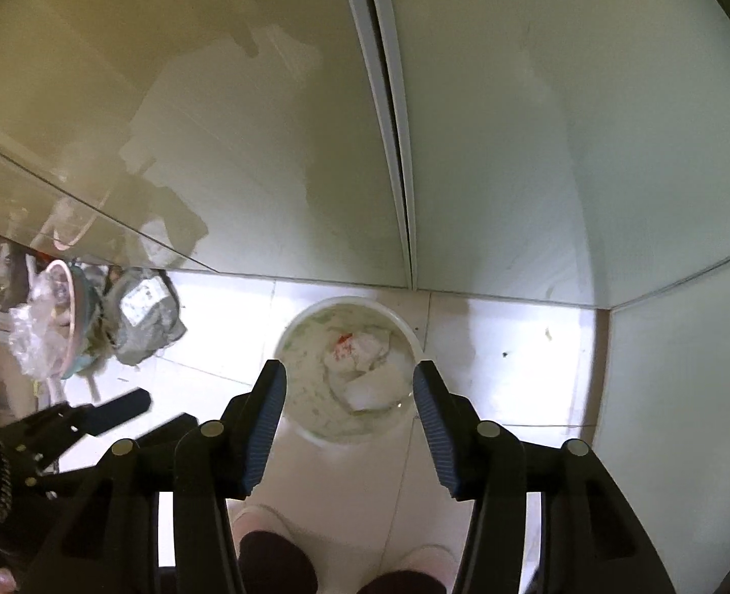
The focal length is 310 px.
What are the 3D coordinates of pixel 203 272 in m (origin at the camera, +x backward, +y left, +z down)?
(-0.596, 0.339, -0.050)

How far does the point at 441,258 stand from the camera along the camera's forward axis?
1.000ft

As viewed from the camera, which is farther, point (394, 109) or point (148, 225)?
point (148, 225)

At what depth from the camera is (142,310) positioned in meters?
0.549

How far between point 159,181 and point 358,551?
0.627 metres

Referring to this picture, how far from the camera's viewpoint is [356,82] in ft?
0.323

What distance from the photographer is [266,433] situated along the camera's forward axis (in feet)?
0.272

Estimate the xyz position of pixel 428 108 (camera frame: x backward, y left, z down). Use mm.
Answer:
(-108, -27, -76)

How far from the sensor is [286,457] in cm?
49.5

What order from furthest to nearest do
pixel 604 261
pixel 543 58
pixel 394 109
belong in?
pixel 604 261 > pixel 394 109 > pixel 543 58

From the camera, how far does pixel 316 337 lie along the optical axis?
0.397 meters

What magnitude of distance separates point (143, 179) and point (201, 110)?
11.7 centimetres

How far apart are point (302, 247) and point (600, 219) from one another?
0.280 meters

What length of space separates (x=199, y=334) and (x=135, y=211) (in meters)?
0.372

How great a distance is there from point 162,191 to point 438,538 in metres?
0.630

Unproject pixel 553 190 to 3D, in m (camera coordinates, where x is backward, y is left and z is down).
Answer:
(-0.145, -0.107, -0.059)

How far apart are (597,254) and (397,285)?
0.294 metres

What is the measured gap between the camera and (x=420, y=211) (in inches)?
8.18

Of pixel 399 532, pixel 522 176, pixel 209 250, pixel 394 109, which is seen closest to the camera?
pixel 394 109

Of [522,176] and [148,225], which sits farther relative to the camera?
[148,225]

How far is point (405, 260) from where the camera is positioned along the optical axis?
12.98 inches

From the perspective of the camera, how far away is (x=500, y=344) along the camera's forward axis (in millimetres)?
474

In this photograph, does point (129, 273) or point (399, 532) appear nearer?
point (399, 532)
